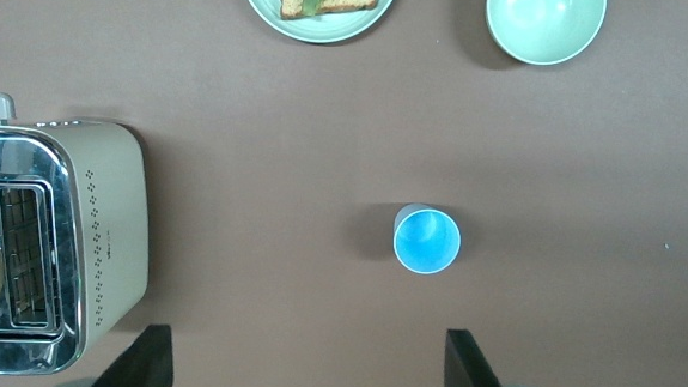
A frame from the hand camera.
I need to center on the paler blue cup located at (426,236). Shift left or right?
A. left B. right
B. right
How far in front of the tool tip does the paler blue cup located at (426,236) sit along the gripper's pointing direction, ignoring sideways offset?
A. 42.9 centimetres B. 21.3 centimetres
A. 42.9 centimetres
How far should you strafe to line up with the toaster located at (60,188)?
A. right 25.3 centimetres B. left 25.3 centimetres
B. left 25.3 centimetres
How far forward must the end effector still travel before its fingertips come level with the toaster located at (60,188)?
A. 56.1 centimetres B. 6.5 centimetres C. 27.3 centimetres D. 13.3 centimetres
C. 27.3 centimetres
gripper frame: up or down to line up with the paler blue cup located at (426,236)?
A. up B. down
B. down
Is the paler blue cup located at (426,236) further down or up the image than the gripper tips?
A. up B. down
A. up
